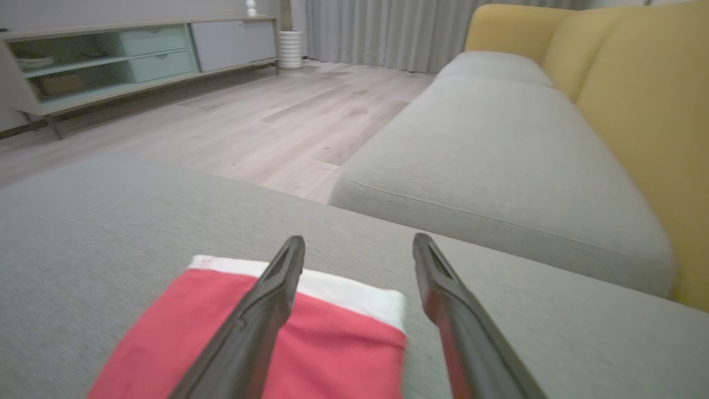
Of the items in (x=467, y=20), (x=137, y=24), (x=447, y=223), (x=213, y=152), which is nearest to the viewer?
(x=447, y=223)

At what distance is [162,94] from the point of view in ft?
6.972

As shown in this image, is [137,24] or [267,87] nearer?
[137,24]

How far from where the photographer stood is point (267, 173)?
118.0 cm

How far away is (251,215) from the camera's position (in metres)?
0.330

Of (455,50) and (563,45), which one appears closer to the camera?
(563,45)

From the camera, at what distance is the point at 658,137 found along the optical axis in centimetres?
53.9

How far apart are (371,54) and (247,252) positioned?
3.791 metres

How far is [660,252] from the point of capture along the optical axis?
1.216 ft

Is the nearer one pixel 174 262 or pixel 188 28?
pixel 174 262

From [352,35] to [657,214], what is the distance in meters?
3.737

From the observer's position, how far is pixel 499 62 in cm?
162.0

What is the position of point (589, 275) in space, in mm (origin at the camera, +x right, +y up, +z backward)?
(337, -77, -382)

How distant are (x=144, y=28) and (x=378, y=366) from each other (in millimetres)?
2333

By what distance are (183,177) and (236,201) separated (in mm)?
123

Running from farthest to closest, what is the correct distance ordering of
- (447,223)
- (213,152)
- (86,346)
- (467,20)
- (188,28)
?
1. (467,20)
2. (188,28)
3. (213,152)
4. (447,223)
5. (86,346)

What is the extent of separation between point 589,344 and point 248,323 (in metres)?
0.266

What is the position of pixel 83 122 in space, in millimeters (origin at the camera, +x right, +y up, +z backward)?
(-1670, 610, -1602)

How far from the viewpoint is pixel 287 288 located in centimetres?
8.5

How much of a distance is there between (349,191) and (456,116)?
0.403 metres

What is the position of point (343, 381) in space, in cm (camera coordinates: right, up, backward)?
(-0.6, -8.5, -14.5)

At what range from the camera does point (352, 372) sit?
0.148 m

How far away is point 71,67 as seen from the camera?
4.432 feet
